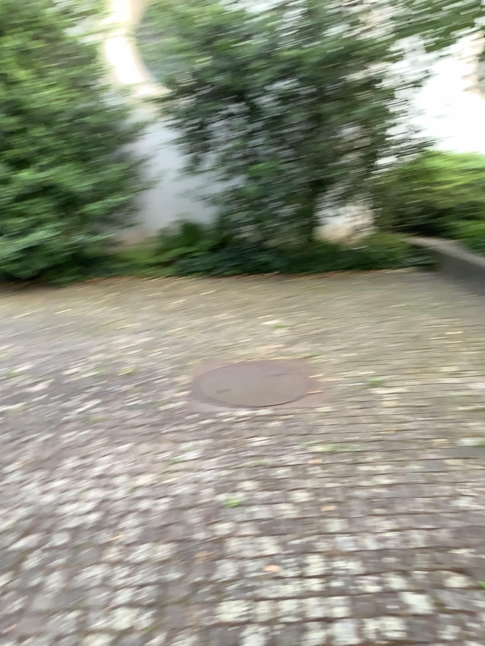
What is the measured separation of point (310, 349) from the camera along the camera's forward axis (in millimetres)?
4437

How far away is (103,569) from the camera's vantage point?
2.05m

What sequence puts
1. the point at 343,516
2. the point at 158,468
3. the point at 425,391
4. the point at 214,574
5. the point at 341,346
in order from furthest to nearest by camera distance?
the point at 341,346 → the point at 425,391 → the point at 158,468 → the point at 343,516 → the point at 214,574

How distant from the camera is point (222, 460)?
2773mm

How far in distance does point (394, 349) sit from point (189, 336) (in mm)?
1798

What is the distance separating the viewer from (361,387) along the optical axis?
11.9 ft

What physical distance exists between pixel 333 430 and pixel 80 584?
1.58 metres

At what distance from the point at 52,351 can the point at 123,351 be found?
62 centimetres

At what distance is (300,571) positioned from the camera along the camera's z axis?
1994 millimetres

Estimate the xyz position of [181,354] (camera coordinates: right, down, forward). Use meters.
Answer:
(-0.50, 0.26, 4.44)

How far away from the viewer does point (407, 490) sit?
244cm

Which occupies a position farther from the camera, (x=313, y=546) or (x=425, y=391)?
(x=425, y=391)

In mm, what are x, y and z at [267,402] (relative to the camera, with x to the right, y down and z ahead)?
(162, 507, 3454)

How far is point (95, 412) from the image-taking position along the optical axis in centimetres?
341

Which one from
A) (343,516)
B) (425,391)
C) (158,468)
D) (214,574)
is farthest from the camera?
(425,391)

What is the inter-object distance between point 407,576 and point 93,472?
5.09 feet

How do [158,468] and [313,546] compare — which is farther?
[158,468]

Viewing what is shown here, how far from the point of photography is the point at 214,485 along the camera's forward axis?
256cm

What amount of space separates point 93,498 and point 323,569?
1111mm

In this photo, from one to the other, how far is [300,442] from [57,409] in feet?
5.26

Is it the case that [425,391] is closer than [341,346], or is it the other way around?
[425,391]

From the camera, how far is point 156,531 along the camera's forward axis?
225 cm

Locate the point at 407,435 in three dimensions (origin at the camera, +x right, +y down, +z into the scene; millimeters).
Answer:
(895, 610, 2932)
